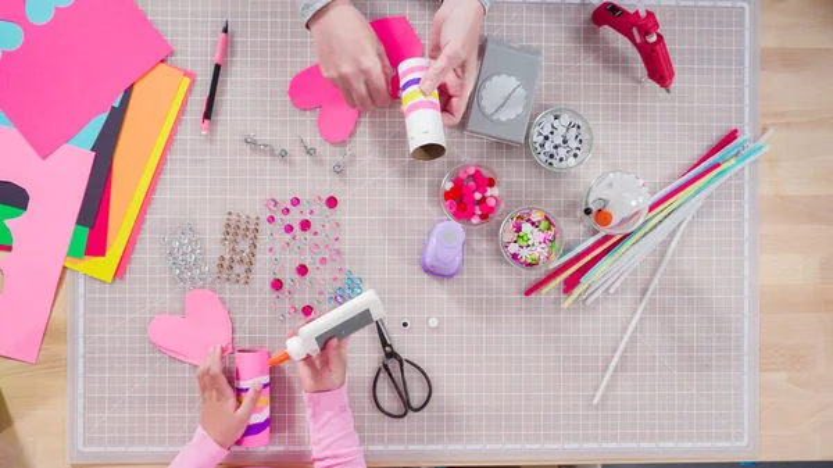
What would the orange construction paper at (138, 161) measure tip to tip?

28.7 centimeters.

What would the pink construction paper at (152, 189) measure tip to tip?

27.8 centimeters.

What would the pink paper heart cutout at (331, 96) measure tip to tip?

17.7 centimeters.

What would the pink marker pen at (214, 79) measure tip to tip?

14.7 centimeters.

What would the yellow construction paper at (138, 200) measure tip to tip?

28.2 centimeters.

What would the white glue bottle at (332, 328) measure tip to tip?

15.4 centimeters.

